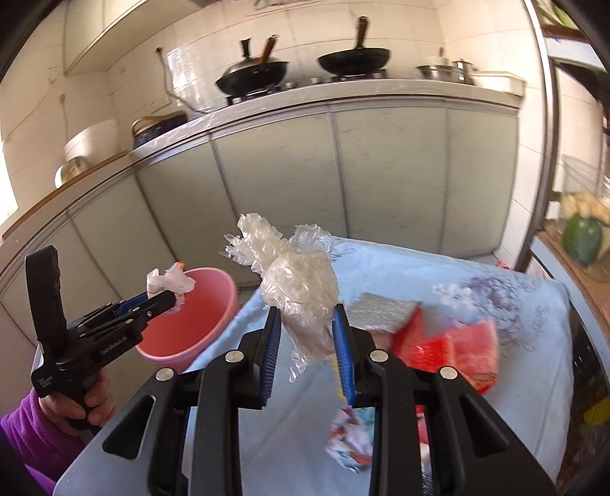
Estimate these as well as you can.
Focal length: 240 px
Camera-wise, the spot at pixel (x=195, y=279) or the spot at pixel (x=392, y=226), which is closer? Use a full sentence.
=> Depth-wise, of the spot at pixel (x=195, y=279) and the spot at pixel (x=392, y=226), the nearer is the spot at pixel (x=195, y=279).
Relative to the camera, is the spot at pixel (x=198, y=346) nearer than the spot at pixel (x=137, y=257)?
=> yes
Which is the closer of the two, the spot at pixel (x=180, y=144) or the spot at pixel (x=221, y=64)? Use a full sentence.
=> Of the spot at pixel (x=180, y=144) and the spot at pixel (x=221, y=64), the one in front from the camera's view is the spot at pixel (x=180, y=144).
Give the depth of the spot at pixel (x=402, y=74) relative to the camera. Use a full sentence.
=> The spot at pixel (x=402, y=74) sits 917mm from the camera.
